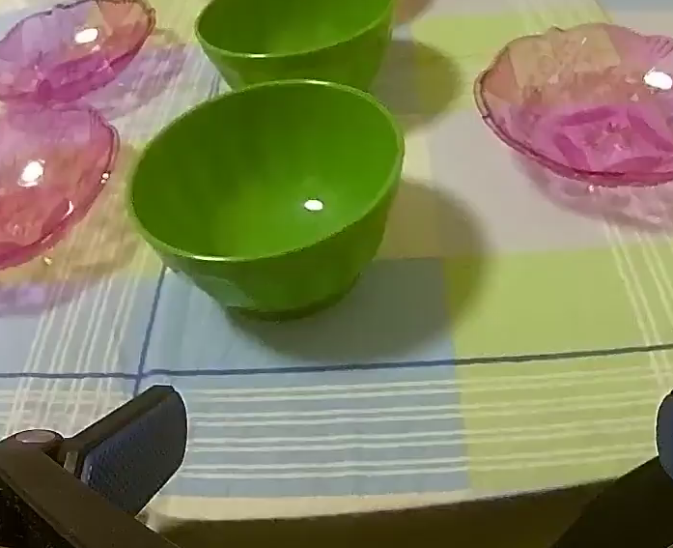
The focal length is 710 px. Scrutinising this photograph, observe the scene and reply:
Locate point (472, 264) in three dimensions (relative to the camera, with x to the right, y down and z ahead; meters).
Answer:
(0.077, -0.005, 0.404)

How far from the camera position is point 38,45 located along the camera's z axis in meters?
0.659

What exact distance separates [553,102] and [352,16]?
0.564ft

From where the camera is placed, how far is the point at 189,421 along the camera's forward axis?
363 millimetres

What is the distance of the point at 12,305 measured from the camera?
441mm

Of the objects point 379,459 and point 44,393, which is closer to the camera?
point 379,459

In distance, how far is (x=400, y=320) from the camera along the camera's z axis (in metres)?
0.386

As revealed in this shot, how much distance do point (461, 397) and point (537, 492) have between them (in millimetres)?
63

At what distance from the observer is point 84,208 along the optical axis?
0.449 metres

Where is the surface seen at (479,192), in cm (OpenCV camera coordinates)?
(9.0, -5.1, 44.6)

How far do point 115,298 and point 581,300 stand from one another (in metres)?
0.275

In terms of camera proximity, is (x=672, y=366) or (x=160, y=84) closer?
(x=672, y=366)

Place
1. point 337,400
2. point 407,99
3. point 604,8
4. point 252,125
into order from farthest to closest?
point 604,8 → point 407,99 → point 252,125 → point 337,400

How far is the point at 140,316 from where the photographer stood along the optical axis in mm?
420

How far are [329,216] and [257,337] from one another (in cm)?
8.5

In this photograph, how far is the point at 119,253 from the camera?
46.1 cm

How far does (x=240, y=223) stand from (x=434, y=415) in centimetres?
16.8

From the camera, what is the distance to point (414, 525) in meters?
0.313

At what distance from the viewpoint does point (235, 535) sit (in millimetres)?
324

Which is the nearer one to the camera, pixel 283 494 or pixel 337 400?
pixel 283 494

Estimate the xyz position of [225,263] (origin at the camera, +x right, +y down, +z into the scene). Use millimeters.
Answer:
(-51, -5, 331)

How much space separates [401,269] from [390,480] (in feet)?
0.437

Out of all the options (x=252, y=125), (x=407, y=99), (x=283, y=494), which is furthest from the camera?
(x=407, y=99)
